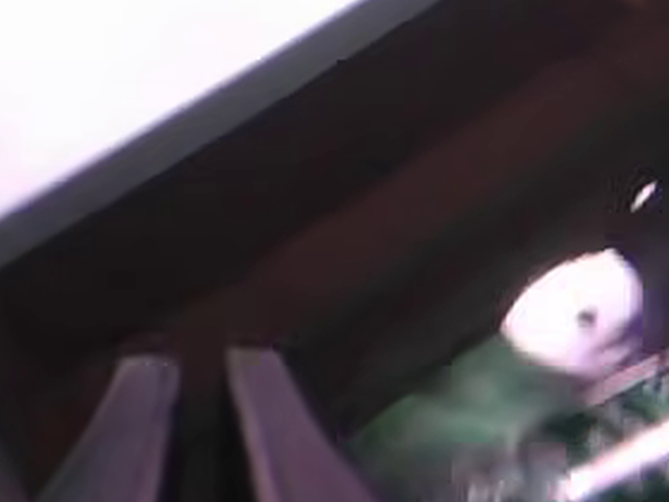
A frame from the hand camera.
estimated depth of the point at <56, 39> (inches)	12.2
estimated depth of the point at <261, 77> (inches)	11.6
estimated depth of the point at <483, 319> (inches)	17.4
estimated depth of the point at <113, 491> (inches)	3.5
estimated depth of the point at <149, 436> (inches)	3.8
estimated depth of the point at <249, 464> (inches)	3.7
